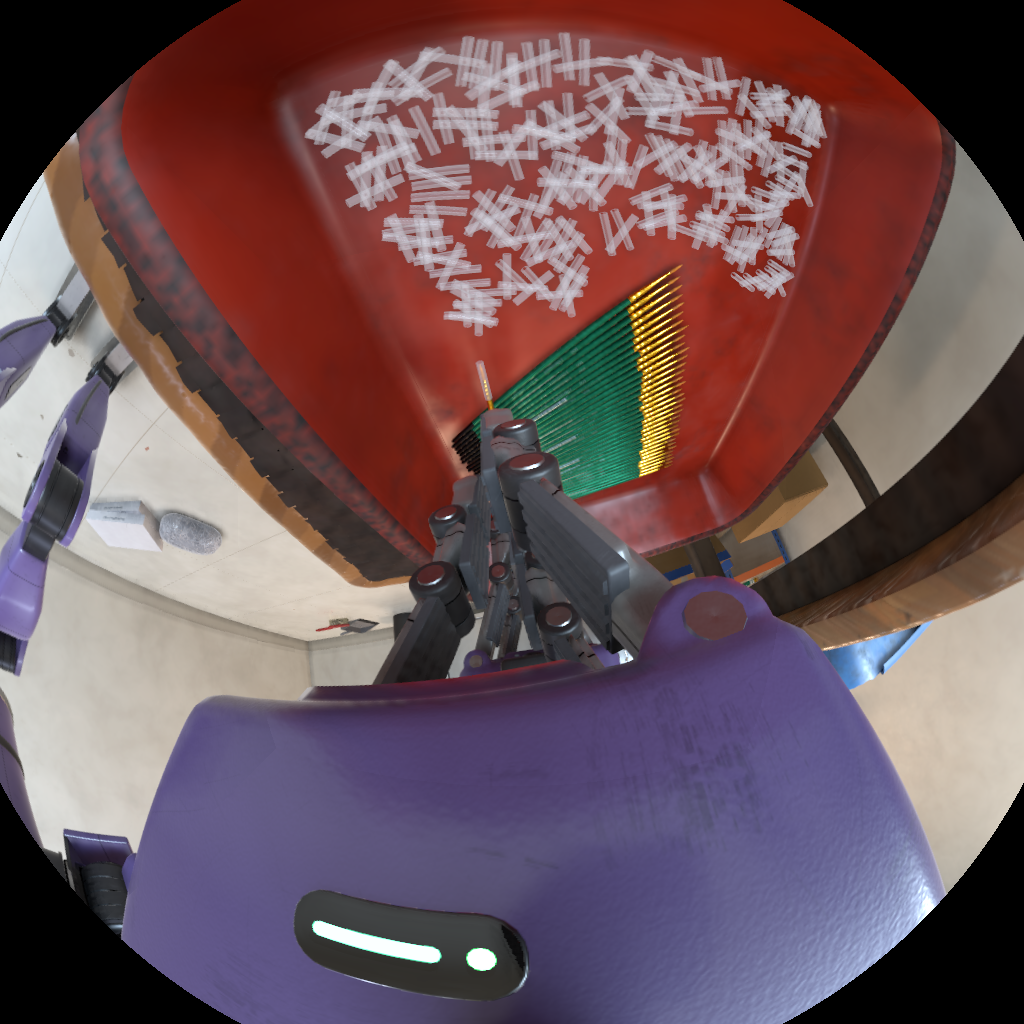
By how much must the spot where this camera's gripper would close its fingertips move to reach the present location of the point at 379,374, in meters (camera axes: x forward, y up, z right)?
(0.016, 0.070, -0.061)

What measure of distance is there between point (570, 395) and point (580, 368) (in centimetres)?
2.3

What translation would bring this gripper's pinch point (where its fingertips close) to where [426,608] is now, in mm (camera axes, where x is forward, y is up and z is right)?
(-60, -26, -15)

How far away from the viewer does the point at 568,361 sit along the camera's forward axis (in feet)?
0.64

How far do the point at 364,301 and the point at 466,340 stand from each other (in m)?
0.06

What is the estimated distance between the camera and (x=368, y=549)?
369 mm

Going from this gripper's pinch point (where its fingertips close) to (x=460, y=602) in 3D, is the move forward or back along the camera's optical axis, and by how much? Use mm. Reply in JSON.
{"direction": "back", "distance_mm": 48}

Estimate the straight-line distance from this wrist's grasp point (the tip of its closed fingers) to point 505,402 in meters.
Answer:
0.10

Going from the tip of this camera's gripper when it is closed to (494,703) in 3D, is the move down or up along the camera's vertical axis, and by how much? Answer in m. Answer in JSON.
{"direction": "down", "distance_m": 0.019}

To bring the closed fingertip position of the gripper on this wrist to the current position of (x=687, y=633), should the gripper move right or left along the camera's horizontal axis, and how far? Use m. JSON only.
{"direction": "right", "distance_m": 0.027}

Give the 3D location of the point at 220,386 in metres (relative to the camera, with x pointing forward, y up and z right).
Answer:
(0.147, 0.075, -0.173)

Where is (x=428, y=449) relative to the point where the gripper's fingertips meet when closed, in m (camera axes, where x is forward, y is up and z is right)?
(0.086, 0.042, -0.050)

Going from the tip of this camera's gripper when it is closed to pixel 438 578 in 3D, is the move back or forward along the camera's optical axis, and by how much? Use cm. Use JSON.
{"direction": "back", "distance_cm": 5.2}

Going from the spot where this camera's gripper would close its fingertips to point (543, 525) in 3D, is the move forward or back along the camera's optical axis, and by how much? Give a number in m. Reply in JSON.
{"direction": "back", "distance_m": 0.081}

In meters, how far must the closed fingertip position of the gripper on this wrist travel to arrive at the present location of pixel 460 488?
0.02

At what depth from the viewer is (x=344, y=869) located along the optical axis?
0.60 inches

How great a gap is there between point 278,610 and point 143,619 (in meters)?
0.95

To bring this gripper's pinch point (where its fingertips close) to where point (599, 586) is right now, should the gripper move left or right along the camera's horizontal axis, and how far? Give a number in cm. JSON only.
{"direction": "right", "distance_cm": 2.0}

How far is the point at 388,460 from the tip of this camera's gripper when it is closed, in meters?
0.07

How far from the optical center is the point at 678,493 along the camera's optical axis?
14.64 inches
